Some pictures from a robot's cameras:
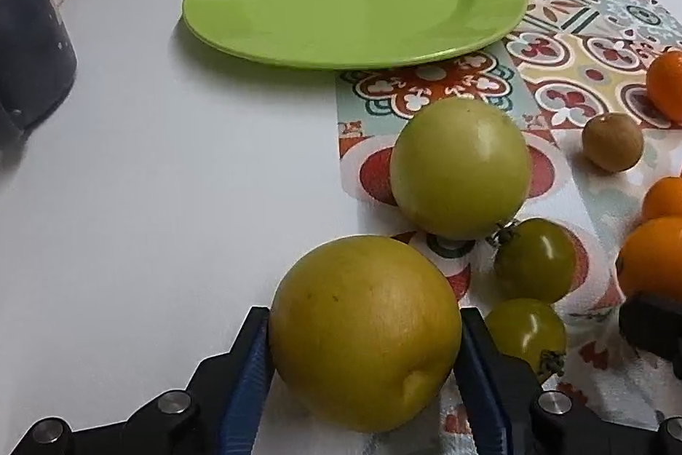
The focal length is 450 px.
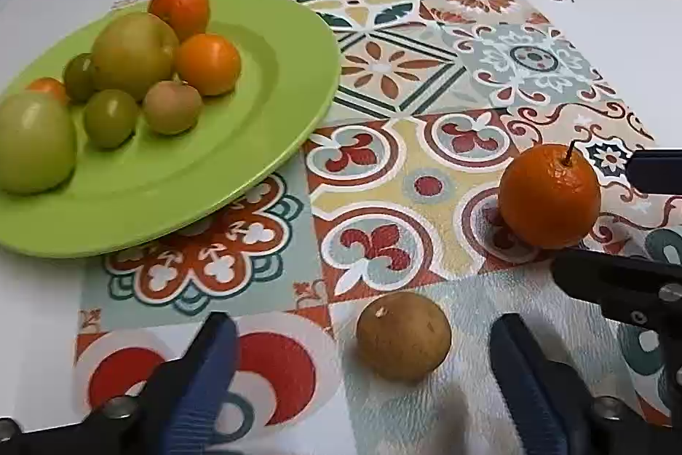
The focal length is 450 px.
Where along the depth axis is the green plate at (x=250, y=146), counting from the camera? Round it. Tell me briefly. Roughly 0.18 m from the viewpoint.
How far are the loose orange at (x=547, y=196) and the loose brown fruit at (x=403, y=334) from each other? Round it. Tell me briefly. Around 0.07 m.
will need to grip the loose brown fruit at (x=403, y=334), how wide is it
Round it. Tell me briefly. About 0.03 m.
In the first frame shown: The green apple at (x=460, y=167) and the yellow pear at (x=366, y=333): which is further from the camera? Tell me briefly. The green apple is more distant.
